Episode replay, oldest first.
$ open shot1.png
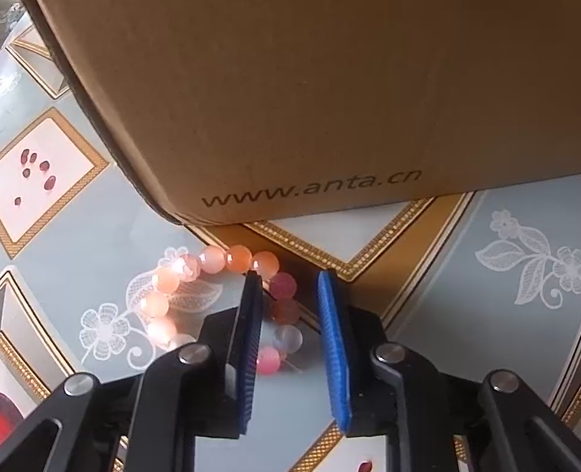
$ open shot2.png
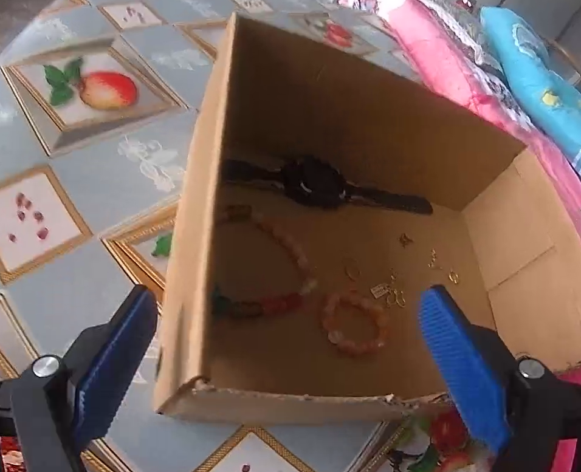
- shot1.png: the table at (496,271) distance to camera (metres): 0.13
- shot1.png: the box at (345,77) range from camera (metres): 0.08
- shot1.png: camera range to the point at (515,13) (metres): 0.06
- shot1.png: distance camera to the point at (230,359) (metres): 0.08
